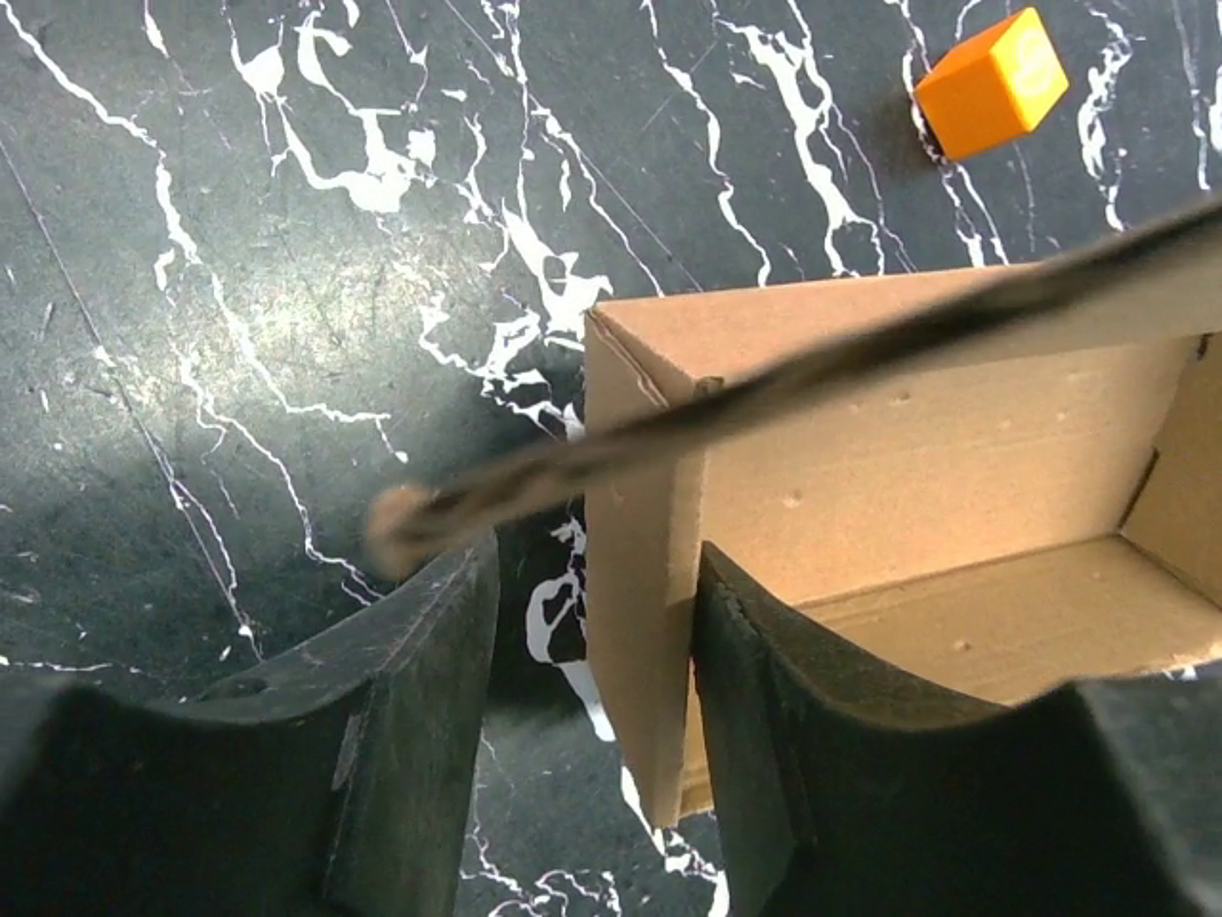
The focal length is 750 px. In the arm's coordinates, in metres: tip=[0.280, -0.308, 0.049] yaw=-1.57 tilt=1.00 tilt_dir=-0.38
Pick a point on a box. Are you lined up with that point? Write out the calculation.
Box: at (999, 514)
Where the gripper would land if lowered straight down: (588, 558)
Error right in the picture ≈ 0.123 m
Error up in the picture ≈ 0.006 m
Picture right, in the arm's axes = (cos(yaw), sin(yaw)) = (cos(-1.57), sin(-1.57)) = (0.001, -1.000)
Picture up, in the arm's axes = (-sin(yaw), cos(yaw)) = (1.000, 0.001)
Move = error right × picture right + error up × picture up = 0.123 × (0.001, -1.000) + 0.006 × (1.000, 0.001) = (0.006, -0.123) m
New position = tip + move = (0.280, -0.308) + (0.006, -0.123) = (0.286, -0.431) m
Distance to move = √(0.006² + (-0.123)²) = 0.123 m
Lined up (within 0.02 m)? 0.123 ≥ 0.02, so no
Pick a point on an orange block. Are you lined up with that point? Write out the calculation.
Orange block: at (999, 81)
Where the gripper would land if lowered straight down: (588, 558)
Error right in the picture ≈ 0.142 m
Error up in the picture ≈ 0.136 m
Picture right, in the arm's axes = (cos(yaw), sin(yaw)) = (cos(-1.57), sin(-1.57)) = (0.001, -1.000)
Picture up, in the arm's axes = (-sin(yaw), cos(yaw)) = (1.000, 0.001)
Move = error right × picture right + error up × picture up = 0.142 × (0.001, -1.000) + 0.136 × (1.000, 0.001) = (0.136, -0.142) m
New position = tip + move = (0.280, -0.308) + (0.136, -0.142) = (0.416, -0.450) m
Distance to move = √(0.136² + (-0.142)²) = 0.197 m
Lined up (within 0.02 m)? 0.197 ≥ 0.02, so no
